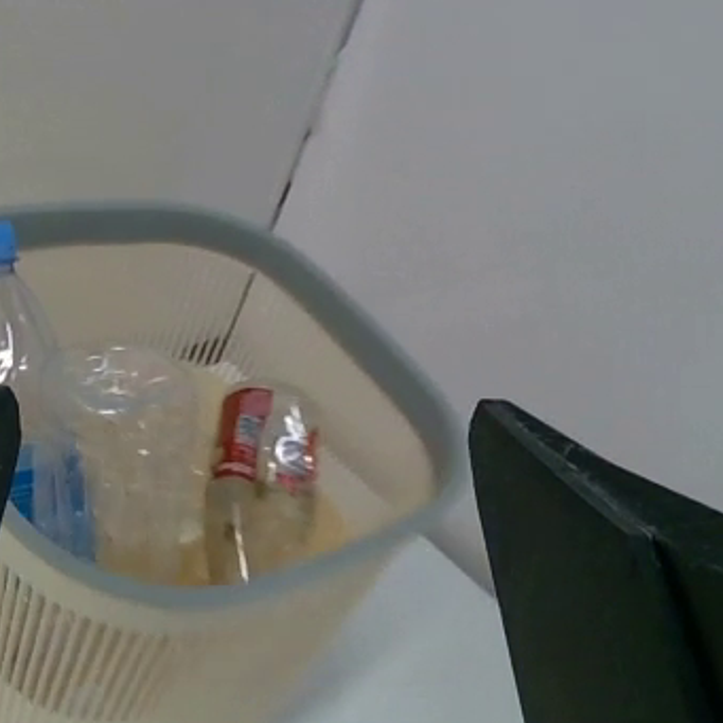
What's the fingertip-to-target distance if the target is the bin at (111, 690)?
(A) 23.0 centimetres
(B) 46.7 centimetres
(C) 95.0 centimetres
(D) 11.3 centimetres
(A)
